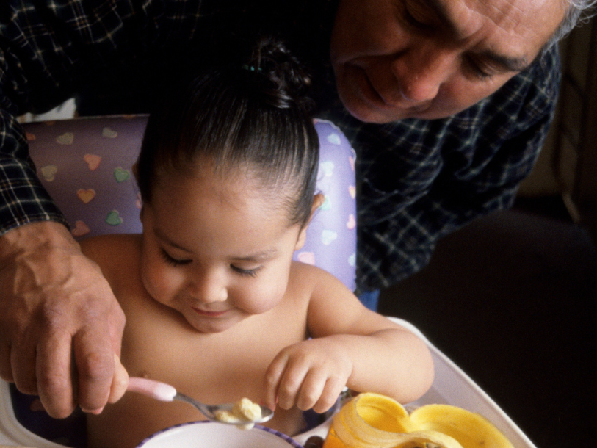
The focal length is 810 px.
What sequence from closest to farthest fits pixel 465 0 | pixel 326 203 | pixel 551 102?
pixel 465 0 → pixel 326 203 → pixel 551 102

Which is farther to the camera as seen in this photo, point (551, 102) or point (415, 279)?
point (415, 279)

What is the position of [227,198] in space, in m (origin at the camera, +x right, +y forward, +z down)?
(-0.07, 0.82, -0.03)

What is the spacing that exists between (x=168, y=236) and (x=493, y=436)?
378 mm

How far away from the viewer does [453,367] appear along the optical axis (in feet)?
3.10

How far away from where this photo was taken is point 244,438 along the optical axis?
31.2 inches

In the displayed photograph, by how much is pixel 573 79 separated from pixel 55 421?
244 cm

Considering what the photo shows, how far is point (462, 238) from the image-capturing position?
9.22ft

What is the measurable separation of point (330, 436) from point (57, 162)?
49cm

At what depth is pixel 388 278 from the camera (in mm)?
1527

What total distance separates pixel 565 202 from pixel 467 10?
2.41m

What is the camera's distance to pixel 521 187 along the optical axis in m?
3.24

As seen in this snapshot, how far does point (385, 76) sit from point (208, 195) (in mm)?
305

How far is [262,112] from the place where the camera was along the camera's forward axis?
34.2 inches

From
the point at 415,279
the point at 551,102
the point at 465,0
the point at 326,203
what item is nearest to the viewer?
the point at 465,0

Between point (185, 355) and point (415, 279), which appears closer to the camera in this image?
point (185, 355)

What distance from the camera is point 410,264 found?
152 cm

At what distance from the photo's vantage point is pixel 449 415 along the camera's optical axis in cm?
83

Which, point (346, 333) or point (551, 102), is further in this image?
point (551, 102)

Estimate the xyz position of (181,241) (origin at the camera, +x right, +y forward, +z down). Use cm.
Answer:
(-12, 82, 2)

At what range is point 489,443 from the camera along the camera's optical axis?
807 mm

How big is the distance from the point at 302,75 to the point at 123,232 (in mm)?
306

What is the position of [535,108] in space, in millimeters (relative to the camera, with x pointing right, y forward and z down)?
(375, 1313, -183)
